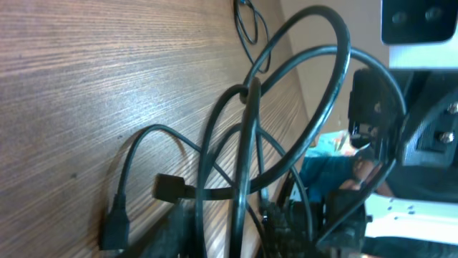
Along the tool's pointing axis, how far past the tip is the small plug at 115,233 (meters)? 0.055 m.
How far to the side of the end effector does the small plug at 115,233 lie (meters)? 0.089 m left.
Is the small plug at 115,233 higher or lower than the gripper's aim point in the wrist camera, and by what distance (meters)? 0.081 m down.
